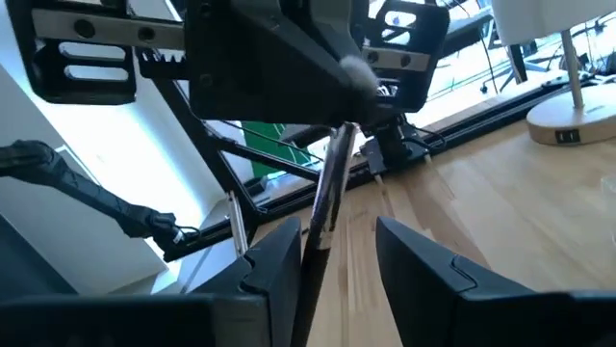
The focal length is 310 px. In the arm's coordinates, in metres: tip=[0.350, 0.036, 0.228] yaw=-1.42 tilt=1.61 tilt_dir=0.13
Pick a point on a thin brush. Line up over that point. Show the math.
Thin brush: at (332, 183)
Spot straight below the gripper: (344, 228)
Error right in the picture: about 0.005 m, after correcting for the viewing angle (in raw pixels, the point is left of the landing spot)
Error up in the picture: about -0.008 m, after correcting for the viewing angle (in raw pixels, the point is above the landing spot)
Picture right, in the arm's axes = (cos(yaw), sin(yaw)) = (cos(-1.42), sin(-1.42)) = (0.150, -0.989)
Picture up, in the arm's axes = (-sin(yaw), cos(yaw)) = (0.989, 0.150)
Move = error right * picture right + error up * picture up = 0.005 * (0.150, -0.989) + (-0.008) * (0.989, 0.150) = (-0.007, -0.006) m
New position = tip + move = (0.350, 0.036) + (-0.007, -0.006) = (0.343, 0.030) m
Distance to move = sqrt((-0.007)^2 + (-0.006)^2) = 0.009 m
Lined up to begin with (within 0.02 m)? 0.009 < 0.02, so yes
